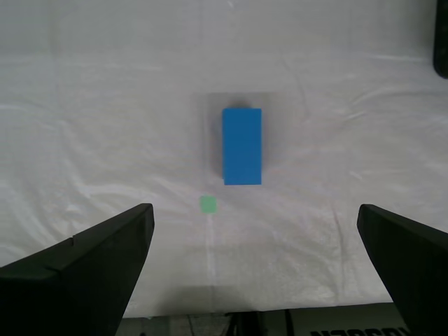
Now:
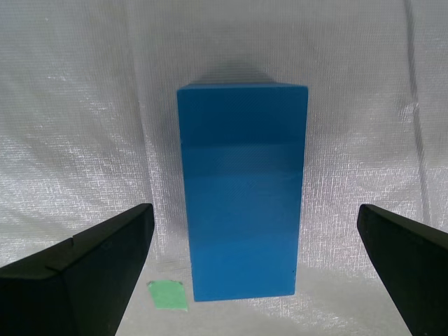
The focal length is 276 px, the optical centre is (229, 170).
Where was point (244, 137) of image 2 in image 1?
[242, 123]
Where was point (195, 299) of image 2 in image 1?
[225, 183]
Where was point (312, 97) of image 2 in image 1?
[268, 116]
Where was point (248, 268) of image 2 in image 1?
[244, 170]
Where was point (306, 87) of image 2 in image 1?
[260, 109]
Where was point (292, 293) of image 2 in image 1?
[260, 183]
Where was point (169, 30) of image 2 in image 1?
[217, 93]
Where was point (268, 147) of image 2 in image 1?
[250, 126]
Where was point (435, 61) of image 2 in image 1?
[313, 104]
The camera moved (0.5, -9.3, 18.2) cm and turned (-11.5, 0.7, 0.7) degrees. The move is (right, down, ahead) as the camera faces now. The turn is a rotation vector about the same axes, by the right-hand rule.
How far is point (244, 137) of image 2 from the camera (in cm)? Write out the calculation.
Same point in image 1: (242, 123)
Lens distortion: small
Corrected for the turn = (242, 123) rotated by (11.5, -0.7, -0.7) degrees = (238, 63)
Parallax in y = 63 − 137 = -74 px
Pixels from centre = 63 − 170 = -107 px
Depth = (focal length × move down − pixels from centre × move ahead) ÷ parallax = (276 × (-9.3) − (-107) × 18.2) ÷ (-74) = (-2566.8 − (-1947.4)) ÷ (-74) = -619.4 ÷ (-74) = 8.4 cm
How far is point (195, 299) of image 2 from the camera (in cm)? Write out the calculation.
Same point in image 1: (225, 183)
Lens distortion: small
Corrected for the turn = (225, 183) rotated by (11.5, -0.7, -0.7) degrees = (221, 127)
Parallax in y = 127 − 299 = -172 px
Pixels from centre = 127 − 170 = -43 px
Depth = (focal length × move down − pixels from centre × move ahead) ÷ parallax = (276 × (-9.3) − (-43) × 18.2) ÷ (-172) = (-2566.8 − (-782.6)) ÷ (-172) = -1784.2 ÷ (-172) = 10.4 cm
